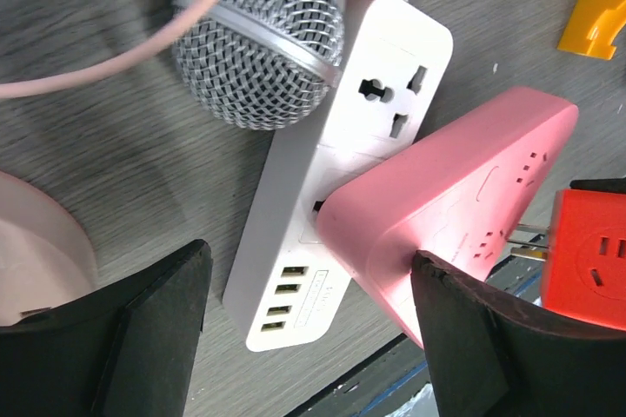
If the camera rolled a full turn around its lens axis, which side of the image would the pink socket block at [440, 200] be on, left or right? Right.
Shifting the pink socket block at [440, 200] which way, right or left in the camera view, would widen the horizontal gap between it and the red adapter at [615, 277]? Left.
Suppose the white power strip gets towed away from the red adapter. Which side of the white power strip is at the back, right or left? Right.
